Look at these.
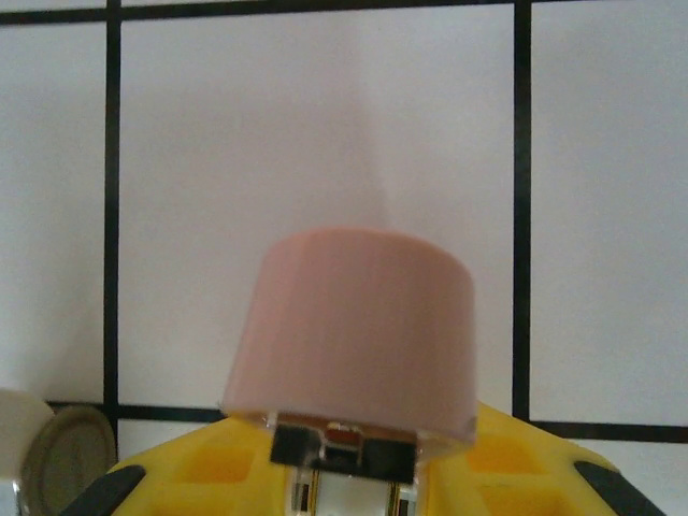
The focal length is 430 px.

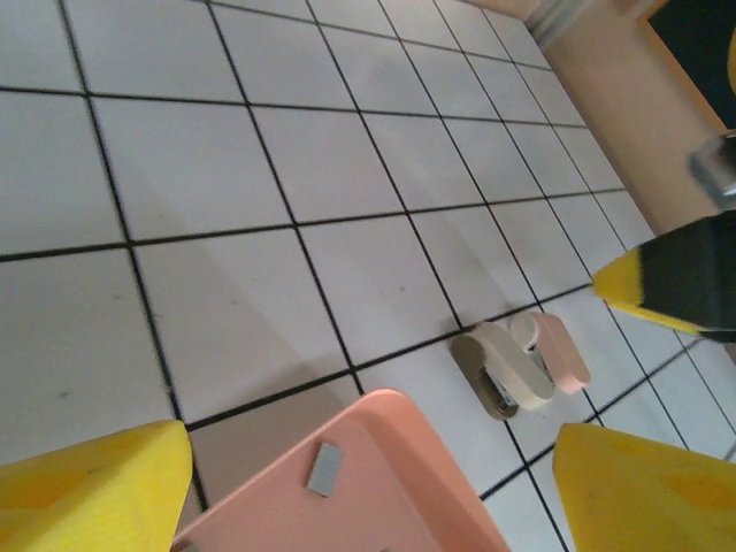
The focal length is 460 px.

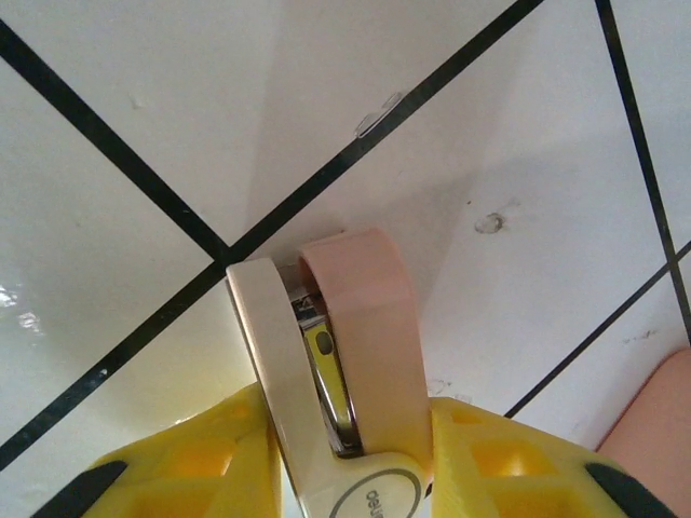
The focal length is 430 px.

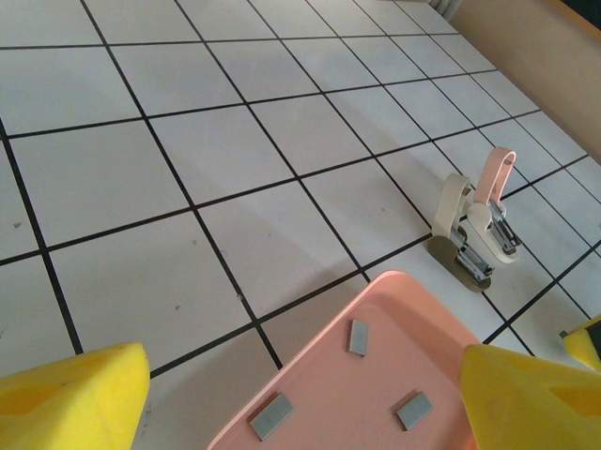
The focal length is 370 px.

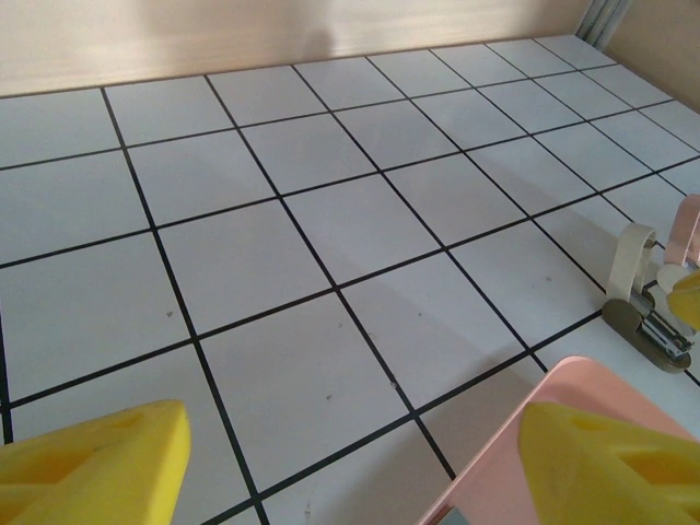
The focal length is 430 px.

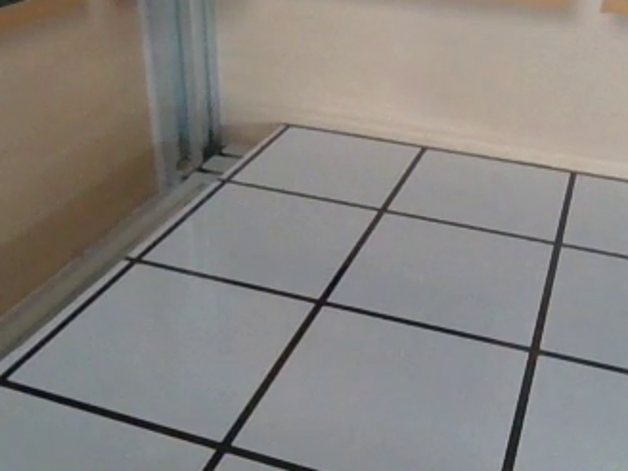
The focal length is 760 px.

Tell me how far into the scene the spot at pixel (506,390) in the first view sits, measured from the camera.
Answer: 0.098 m or so.
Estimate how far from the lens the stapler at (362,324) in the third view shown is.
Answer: 0.069 m, roughly.
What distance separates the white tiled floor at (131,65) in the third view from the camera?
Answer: Approximately 0.069 m.
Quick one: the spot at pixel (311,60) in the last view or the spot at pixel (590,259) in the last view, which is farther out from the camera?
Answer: The spot at pixel (311,60) in the last view sits farther back.
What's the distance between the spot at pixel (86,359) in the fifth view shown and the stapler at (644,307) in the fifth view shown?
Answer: Just about 0.368 m.
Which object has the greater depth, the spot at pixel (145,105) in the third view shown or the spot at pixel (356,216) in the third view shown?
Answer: It would be the spot at pixel (356,216) in the third view shown.
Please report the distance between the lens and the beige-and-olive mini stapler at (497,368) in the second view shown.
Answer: Around 0.298 m.
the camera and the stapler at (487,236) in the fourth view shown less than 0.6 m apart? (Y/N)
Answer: Y
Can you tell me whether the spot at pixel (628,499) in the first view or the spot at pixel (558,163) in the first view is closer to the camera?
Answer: It's the spot at pixel (628,499) in the first view.
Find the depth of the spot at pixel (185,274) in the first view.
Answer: That's 0.104 m.
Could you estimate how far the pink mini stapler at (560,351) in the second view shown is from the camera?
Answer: About 0.329 m.
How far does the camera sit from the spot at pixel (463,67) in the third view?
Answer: Estimated at 0.089 m.
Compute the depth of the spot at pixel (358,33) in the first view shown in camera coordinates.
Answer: I'd estimate 0.101 m.
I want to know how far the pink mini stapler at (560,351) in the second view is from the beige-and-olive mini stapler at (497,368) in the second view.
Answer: They're about 0.064 m apart.
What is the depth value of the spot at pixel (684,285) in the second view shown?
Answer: Roughly 0.246 m from the viewpoint.
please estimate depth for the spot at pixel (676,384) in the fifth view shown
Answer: That's 0.299 m.
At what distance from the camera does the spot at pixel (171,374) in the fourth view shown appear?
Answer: Maybe 0.216 m.
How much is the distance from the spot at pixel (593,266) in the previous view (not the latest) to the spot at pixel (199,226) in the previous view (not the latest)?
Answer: Close to 0.321 m.
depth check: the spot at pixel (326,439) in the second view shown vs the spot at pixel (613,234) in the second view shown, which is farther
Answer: I think the spot at pixel (613,234) in the second view shown.
